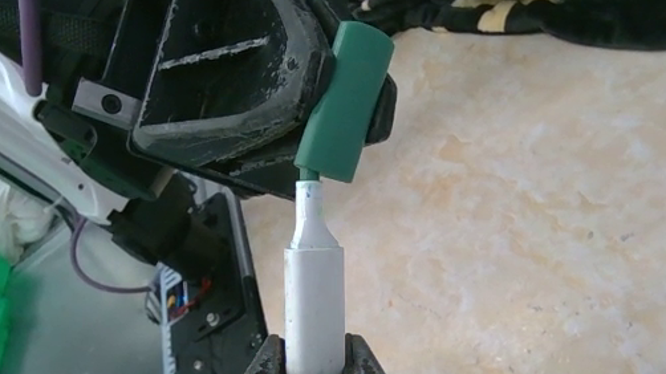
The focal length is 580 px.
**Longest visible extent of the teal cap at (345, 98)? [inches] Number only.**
1.2

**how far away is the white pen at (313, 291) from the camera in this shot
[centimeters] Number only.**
11.4

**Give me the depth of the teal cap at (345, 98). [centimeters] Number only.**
11.5

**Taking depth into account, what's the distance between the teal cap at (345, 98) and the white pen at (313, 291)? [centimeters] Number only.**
3.9

